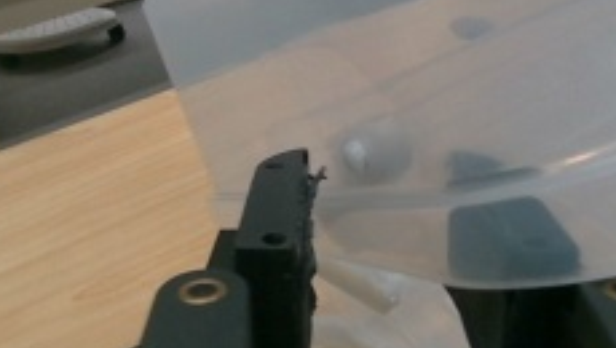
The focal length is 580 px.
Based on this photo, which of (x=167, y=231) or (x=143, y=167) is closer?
(x=167, y=231)

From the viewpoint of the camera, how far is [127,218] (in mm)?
380

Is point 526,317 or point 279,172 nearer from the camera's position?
point 526,317

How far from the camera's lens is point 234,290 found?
7.2cm

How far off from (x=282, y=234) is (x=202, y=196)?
31.6 cm

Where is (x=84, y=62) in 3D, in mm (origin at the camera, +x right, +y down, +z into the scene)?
(-697, -347, 1817)

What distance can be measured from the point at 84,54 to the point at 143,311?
1.721 m

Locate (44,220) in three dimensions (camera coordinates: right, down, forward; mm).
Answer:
(-173, 31, 385)

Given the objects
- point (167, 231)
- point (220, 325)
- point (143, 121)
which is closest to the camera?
point (220, 325)

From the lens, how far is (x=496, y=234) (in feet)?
0.251

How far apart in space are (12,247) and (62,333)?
0.086 meters

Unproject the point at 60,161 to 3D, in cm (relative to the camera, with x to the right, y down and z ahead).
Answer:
(-18.3, -0.9, 43.3)

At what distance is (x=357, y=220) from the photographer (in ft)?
0.313

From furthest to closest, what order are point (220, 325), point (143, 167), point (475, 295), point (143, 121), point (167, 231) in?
point (143, 121) → point (143, 167) → point (167, 231) → point (475, 295) → point (220, 325)

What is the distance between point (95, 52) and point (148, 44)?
0.171 meters

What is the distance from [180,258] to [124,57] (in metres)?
1.602

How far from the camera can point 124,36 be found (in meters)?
1.935

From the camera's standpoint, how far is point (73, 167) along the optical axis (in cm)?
42.6

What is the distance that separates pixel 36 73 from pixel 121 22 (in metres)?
0.365

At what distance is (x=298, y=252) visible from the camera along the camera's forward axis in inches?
3.17

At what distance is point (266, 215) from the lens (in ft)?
0.285

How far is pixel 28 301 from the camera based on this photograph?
13.14 inches
